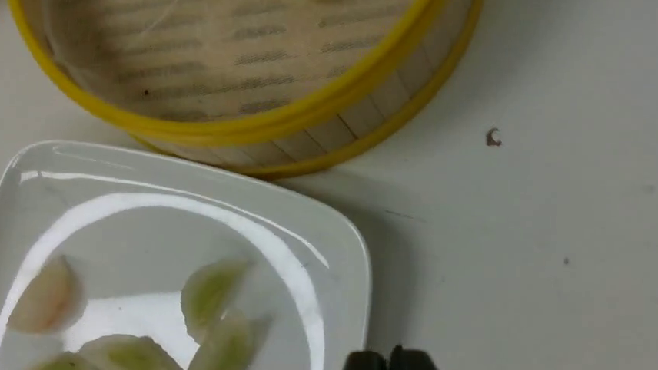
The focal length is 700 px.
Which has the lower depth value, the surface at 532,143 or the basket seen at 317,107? The basket seen at 317,107
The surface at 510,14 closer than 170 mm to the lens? No
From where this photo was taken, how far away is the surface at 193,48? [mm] 379 mm
